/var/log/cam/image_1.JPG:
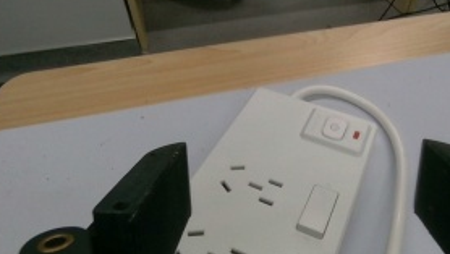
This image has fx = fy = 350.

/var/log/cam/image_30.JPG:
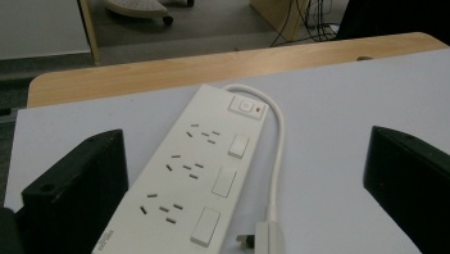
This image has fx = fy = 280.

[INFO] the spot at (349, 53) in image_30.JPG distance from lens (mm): 532
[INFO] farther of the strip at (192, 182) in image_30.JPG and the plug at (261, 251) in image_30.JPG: strip
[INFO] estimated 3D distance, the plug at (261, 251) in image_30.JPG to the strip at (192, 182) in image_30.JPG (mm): 79
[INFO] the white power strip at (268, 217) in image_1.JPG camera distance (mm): 174
